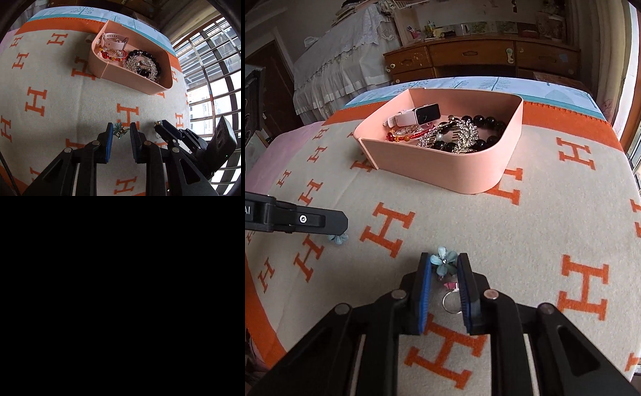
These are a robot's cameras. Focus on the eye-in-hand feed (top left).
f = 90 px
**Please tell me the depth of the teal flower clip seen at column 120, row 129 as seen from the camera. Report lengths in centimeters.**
12.2 centimeters.

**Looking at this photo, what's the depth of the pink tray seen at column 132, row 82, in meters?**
0.162 meters.

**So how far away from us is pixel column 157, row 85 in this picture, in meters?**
0.155 meters.

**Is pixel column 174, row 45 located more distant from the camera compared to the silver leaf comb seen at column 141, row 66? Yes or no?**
Yes.

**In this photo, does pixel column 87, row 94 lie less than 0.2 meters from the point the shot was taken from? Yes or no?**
Yes.

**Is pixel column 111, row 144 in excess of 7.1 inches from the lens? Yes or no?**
No.

